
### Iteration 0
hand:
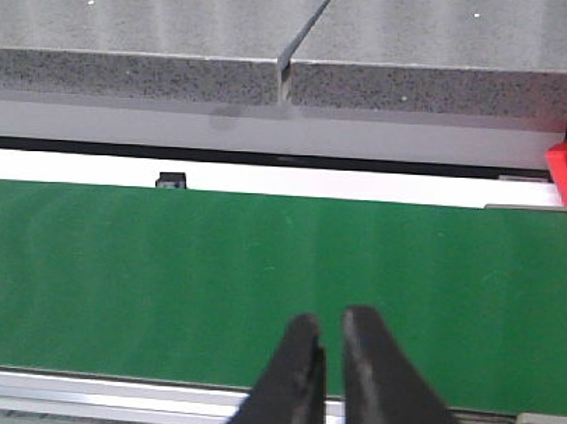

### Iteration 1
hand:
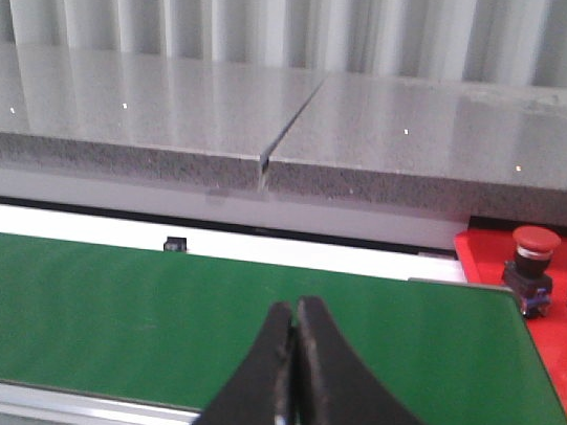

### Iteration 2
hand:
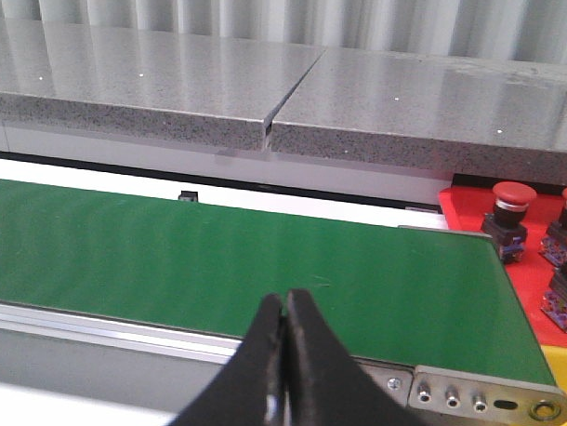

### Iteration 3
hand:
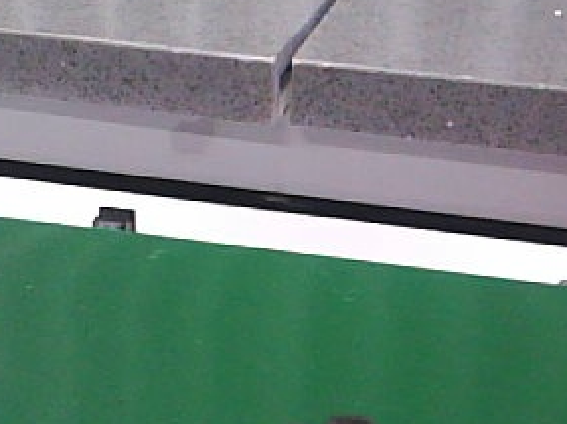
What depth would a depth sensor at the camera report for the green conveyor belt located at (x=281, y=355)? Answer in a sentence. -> Seen from the camera, the green conveyor belt located at (x=281, y=355) lies at a depth of 32.5 centimeters.
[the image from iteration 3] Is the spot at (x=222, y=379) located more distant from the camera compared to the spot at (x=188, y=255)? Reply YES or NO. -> NO.
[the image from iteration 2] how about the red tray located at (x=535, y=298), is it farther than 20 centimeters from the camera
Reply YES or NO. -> YES.
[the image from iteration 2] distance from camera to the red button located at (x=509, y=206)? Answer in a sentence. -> The distance between the lens and the red button located at (x=509, y=206) is 42.8 centimeters.
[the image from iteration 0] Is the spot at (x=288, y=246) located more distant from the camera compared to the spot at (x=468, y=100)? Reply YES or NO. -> NO.
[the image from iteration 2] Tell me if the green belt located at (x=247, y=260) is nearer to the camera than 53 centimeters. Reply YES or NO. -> YES.
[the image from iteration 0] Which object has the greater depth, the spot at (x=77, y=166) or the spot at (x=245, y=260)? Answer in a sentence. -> Ranking the spot at (x=77, y=166) and the spot at (x=245, y=260) by depth, the farther comes out as the spot at (x=77, y=166).
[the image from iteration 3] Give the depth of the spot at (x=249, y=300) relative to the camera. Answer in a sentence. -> The distance from the camera to the spot at (x=249, y=300) is 35.5 centimeters.
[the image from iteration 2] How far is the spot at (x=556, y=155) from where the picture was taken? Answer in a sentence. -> Looking through the camera, the spot at (x=556, y=155) is about 48.6 centimeters away.
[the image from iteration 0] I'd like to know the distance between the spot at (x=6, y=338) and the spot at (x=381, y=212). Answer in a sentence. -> The estimated distance from the spot at (x=381, y=212) to the spot at (x=6, y=338) is 19.2 centimeters.
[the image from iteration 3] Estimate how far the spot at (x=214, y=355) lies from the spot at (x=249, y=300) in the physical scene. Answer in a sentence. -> In the real scene, the spot at (x=249, y=300) and the spot at (x=214, y=355) are separated by 3.7 centimeters, point to point.
